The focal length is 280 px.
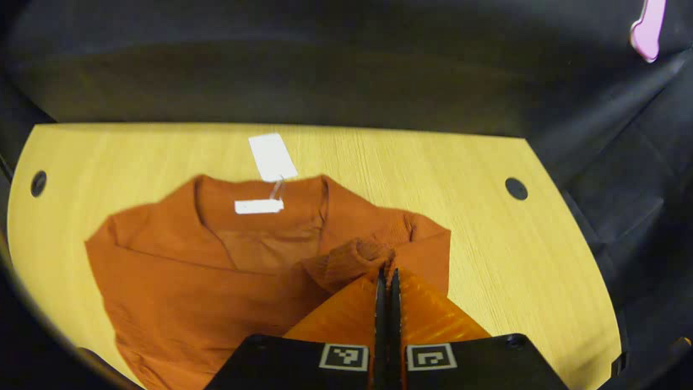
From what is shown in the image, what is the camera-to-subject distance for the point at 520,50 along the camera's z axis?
0.759 feet

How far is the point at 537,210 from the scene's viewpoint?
14.72 inches

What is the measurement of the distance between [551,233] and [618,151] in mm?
467

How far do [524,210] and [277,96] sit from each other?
0.414 metres

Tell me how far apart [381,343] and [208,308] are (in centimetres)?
19.8

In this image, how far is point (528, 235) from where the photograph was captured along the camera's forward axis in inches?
13.44

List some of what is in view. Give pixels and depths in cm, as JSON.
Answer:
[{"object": "wooden table", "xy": [447, 165], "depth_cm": 39.0}, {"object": "white tag", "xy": [272, 157], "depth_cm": 33.6}, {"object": "rust-orange buttoned garment", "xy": [194, 282], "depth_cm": 21.7}]

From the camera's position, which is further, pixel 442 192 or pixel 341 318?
pixel 442 192

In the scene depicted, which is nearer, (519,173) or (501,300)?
(501,300)

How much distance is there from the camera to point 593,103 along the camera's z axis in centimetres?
33.3

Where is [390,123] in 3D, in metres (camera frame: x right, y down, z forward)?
(0.062, -0.117, 0.373)

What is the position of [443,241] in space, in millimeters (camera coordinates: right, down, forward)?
(113, 66, 303)

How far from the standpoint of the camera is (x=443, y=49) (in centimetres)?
24.0

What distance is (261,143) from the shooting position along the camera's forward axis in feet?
1.121

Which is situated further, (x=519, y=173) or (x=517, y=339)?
(x=519, y=173)

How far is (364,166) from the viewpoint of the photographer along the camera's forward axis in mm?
358

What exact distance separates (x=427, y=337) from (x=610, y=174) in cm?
83.1

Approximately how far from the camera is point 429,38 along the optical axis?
0.737 ft
